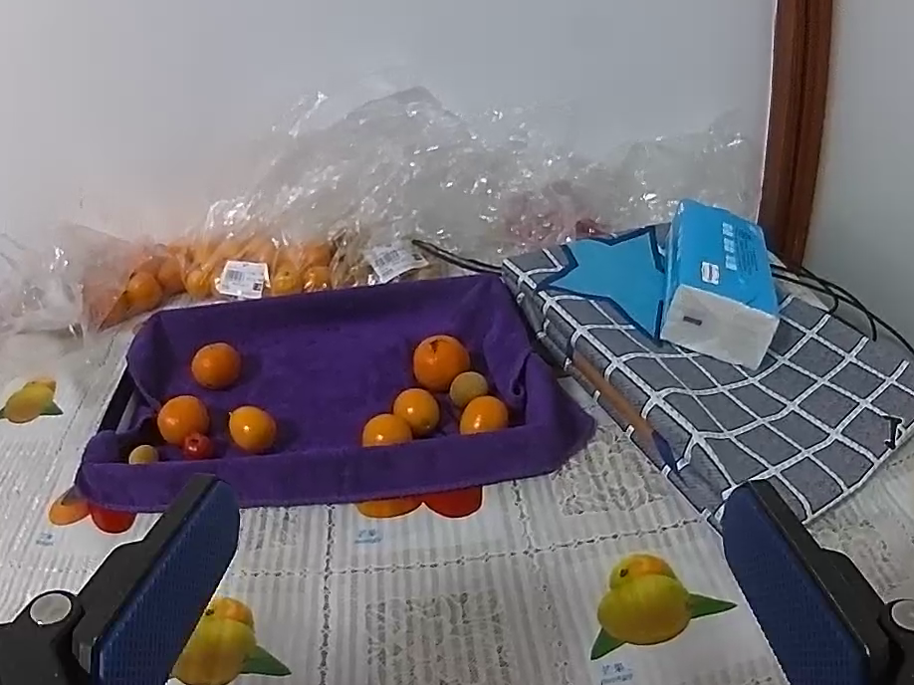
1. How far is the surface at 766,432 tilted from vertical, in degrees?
78
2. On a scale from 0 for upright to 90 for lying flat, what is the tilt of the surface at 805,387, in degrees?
78
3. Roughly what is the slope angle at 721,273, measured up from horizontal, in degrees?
13
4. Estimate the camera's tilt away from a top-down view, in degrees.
55
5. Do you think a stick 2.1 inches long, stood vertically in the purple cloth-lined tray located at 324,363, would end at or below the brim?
no
